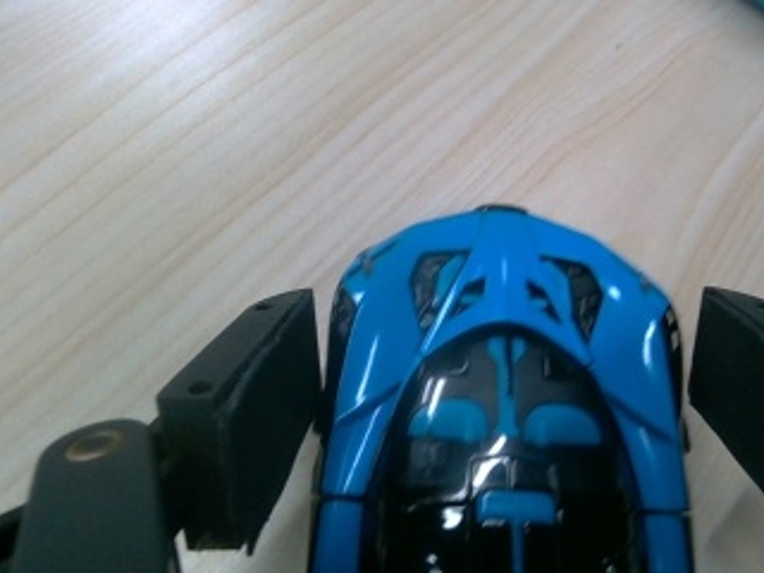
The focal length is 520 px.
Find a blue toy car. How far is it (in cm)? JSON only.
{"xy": [500, 421], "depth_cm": 7.7}
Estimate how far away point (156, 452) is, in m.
0.061
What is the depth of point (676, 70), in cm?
15.6
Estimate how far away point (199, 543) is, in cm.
6.5
